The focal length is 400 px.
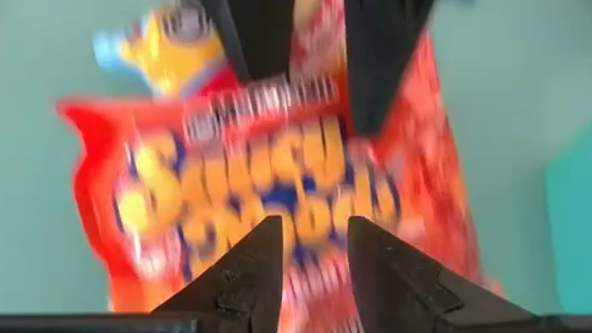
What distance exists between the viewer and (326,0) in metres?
0.191

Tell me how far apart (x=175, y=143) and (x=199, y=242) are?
0.095 ft

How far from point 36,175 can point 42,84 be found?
4.6 cm

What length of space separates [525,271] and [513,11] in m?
0.185

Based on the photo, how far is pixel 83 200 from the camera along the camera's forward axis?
11.1cm

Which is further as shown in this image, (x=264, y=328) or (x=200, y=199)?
(x=200, y=199)

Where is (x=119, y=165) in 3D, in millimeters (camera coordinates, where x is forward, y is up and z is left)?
(110, 0, 50)

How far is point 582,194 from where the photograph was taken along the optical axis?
0.609 feet

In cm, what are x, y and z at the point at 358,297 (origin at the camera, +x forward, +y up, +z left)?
(9.6, -3.2, -1.5)

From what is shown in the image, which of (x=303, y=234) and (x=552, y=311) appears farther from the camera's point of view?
(x=552, y=311)

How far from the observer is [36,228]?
151 millimetres

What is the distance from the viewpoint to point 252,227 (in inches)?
4.41

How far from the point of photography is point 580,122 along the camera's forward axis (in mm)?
244

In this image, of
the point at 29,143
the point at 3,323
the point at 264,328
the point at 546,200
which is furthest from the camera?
the point at 546,200

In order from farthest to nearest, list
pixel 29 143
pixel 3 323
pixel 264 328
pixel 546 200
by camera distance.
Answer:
pixel 546 200 > pixel 29 143 > pixel 264 328 > pixel 3 323

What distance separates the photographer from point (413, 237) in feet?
0.412

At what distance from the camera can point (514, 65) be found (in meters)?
0.253

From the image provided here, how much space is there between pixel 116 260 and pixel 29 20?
0.503ft

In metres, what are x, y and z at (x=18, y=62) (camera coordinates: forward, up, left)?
(0.179, 0.049, 0.130)

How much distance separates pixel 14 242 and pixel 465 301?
160mm

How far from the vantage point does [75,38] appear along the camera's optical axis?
0.629ft

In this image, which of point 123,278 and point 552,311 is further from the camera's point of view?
point 552,311

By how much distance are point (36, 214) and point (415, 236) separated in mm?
144
